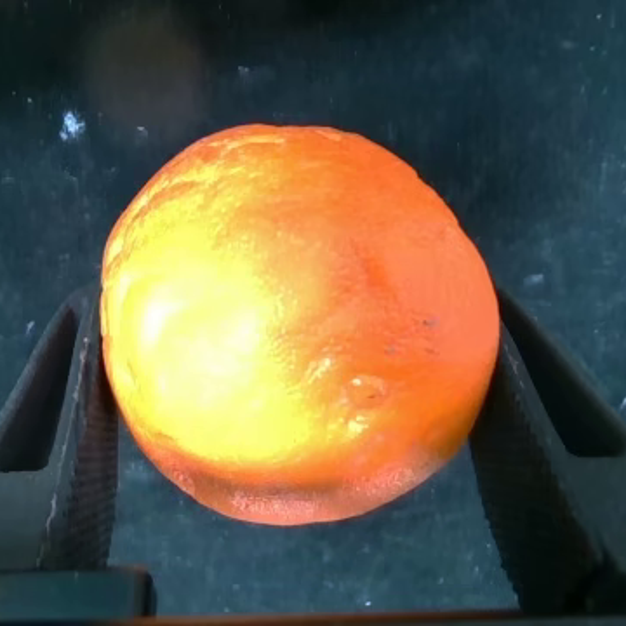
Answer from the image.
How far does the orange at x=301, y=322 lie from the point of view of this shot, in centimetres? Estimated at 7.6 cm.
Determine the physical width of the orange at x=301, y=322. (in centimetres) That'd be about 6.3 cm.
